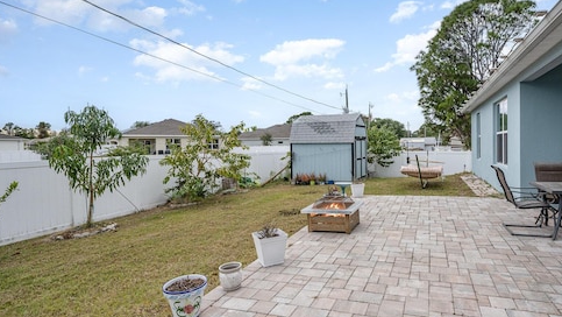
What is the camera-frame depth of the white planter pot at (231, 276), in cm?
297.9
